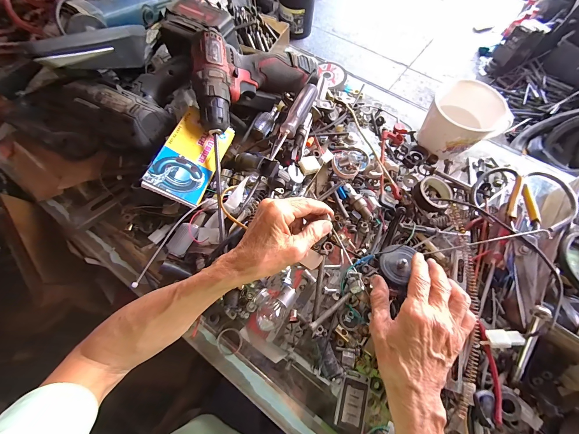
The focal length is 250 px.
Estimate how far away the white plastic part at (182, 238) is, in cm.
35.5
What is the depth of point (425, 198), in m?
0.366
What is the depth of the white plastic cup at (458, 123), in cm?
39.4
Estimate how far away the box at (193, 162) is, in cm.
36.1
